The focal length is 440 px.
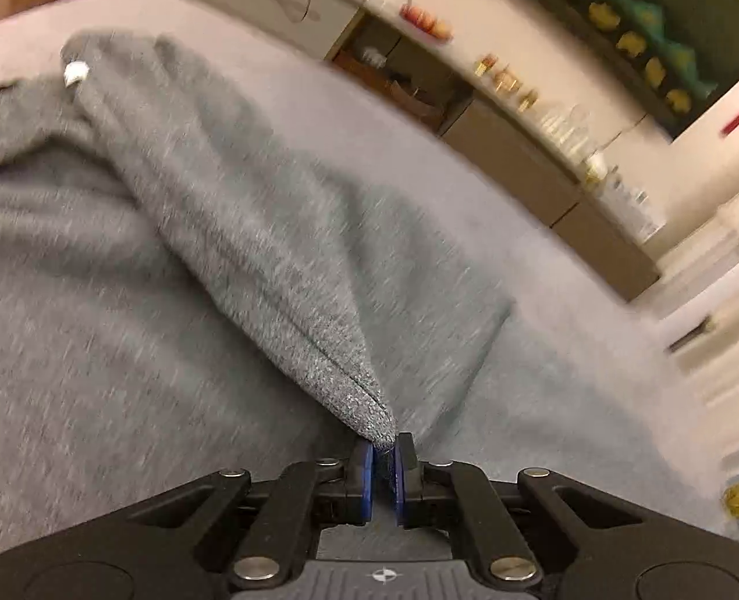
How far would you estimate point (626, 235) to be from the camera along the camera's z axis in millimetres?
1643

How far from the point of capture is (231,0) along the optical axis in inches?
48.73

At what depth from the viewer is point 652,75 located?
1.364 m

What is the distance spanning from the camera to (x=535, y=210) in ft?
5.361

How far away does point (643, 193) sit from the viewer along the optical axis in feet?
5.831

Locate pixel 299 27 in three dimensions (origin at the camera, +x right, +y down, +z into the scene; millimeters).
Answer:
(-248, -957, 1299)

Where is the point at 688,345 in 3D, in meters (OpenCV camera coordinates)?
(1.632, 0.189, 1.806)

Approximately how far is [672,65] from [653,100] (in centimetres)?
19.8

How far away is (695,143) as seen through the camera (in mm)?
1563

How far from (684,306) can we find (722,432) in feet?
2.098

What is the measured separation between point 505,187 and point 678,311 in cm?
105.5

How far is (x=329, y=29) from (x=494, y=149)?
73.4cm

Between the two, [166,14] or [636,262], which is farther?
[636,262]

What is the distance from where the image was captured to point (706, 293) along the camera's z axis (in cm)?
160.6

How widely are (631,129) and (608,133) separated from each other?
117 mm

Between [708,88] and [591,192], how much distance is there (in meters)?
0.793

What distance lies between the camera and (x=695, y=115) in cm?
140.5

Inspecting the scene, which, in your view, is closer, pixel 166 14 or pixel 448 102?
pixel 166 14

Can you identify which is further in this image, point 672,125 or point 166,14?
point 672,125

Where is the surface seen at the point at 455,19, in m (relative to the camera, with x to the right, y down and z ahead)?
(0.329, -1.154, 1.495)

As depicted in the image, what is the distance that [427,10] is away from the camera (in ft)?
4.881
